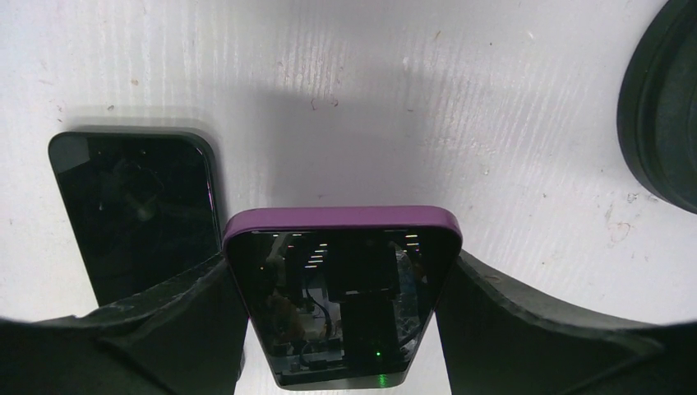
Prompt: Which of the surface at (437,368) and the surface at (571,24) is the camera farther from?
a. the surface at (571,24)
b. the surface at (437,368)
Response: b.

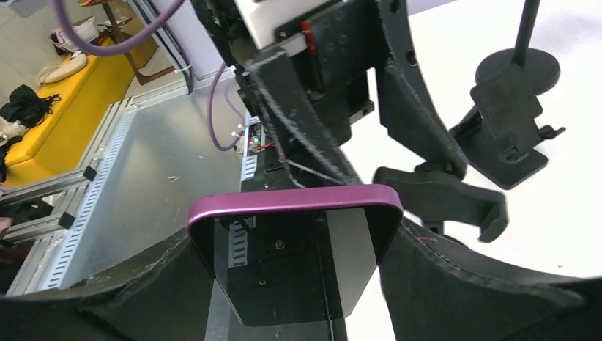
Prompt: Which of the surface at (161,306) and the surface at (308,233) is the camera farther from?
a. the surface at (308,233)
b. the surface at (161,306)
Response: a.

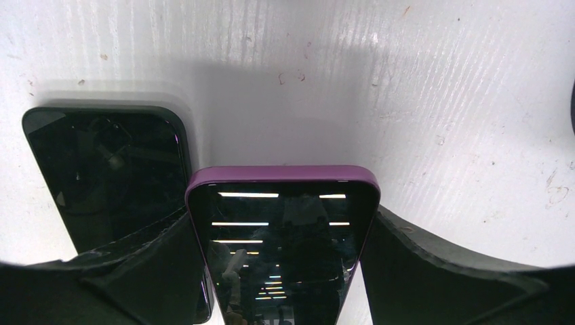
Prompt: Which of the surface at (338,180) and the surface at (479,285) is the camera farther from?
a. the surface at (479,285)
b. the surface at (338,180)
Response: b.

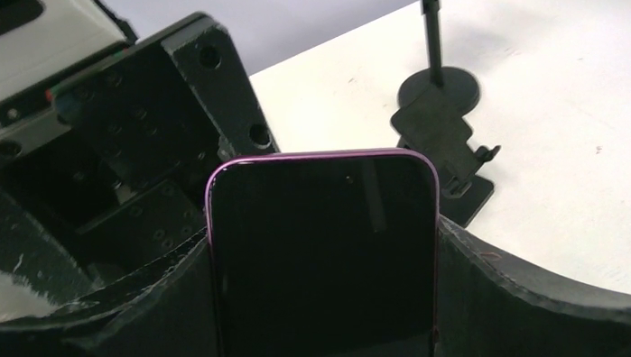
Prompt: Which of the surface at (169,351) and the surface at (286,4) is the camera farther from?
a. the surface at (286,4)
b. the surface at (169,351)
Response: a.

